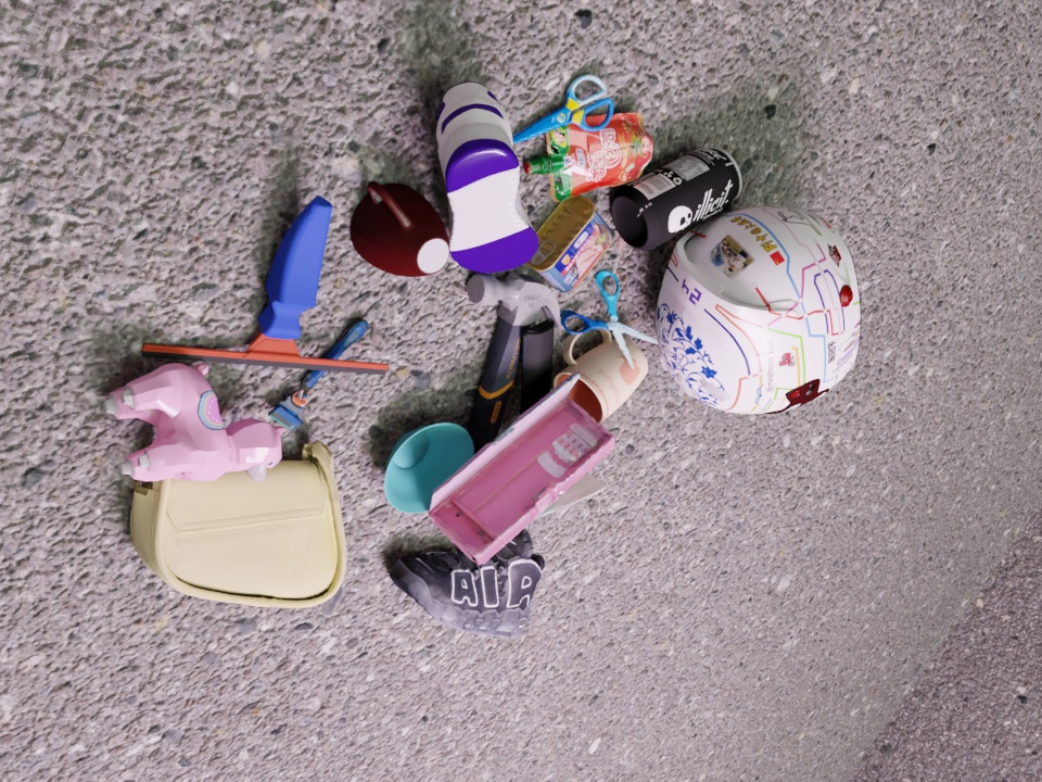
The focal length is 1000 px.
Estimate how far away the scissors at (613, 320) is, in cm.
122.6
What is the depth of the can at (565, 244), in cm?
113.6
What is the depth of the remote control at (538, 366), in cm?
119.1
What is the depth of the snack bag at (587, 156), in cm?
110.2
